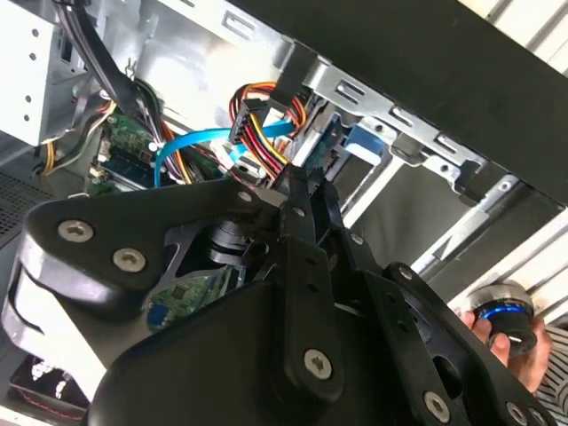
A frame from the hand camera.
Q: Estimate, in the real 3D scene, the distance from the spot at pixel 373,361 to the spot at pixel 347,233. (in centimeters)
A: 5.5 centimeters or so.
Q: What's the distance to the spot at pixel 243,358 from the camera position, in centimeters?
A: Close to 6.6 centimeters.
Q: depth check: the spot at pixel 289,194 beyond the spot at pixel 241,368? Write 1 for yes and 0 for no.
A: 1
